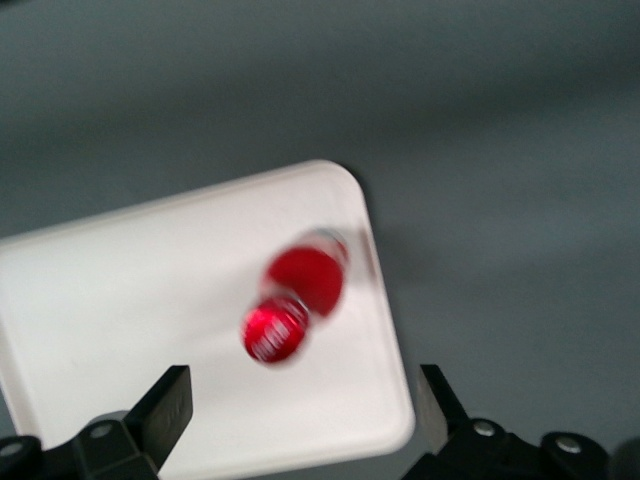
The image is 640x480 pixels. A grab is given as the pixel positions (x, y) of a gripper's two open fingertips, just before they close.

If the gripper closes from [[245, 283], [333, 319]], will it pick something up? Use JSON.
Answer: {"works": true}

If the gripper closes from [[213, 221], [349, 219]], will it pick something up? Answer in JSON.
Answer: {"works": false, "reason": "misses"}

